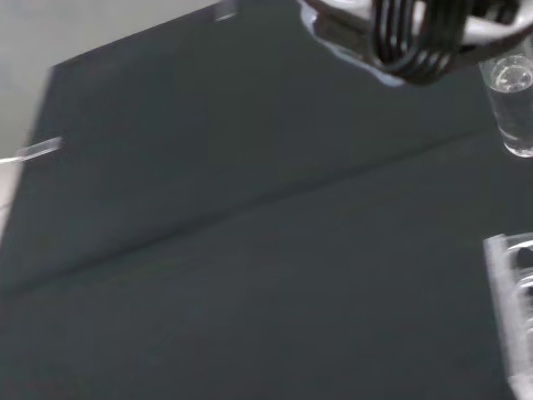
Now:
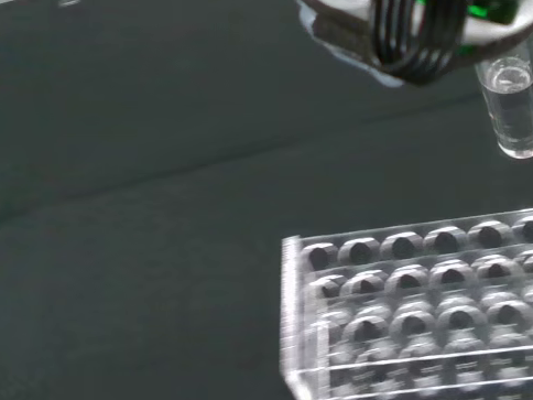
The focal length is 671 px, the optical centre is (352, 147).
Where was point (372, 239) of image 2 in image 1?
out of view
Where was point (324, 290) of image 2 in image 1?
[532, 290]
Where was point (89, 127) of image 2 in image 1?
[261, 135]
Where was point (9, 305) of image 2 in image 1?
[213, 313]
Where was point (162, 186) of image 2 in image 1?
[340, 189]
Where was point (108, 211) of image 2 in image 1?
[292, 216]
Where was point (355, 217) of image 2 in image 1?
out of view
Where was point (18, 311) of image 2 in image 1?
[221, 318]
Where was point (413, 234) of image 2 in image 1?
out of view
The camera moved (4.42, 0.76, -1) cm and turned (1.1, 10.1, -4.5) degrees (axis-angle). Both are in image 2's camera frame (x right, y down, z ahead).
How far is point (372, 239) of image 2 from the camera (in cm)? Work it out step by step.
Match in image 1: out of view, so can't triangulate
Depth by eye ≈ 40.3 cm
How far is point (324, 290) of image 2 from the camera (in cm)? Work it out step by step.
Match in image 1: (532, 290)
Lens distortion: small
Corrected for the turn = (532, 290) rotated by (-1.1, -10.1, 4.5) degrees = (399, 308)
Shift in x = 399 - 324 = 75 px
Pixels from centre = 399 - 352 = 47 px
Depth = (focal length · move right - pixels from centre · move ahead) / shift = (671 · 4.42 - 47 · (-1)) / 75 = (2965.82 - (-47)) / 75 = 3012.82 / 75 = 40.2 cm
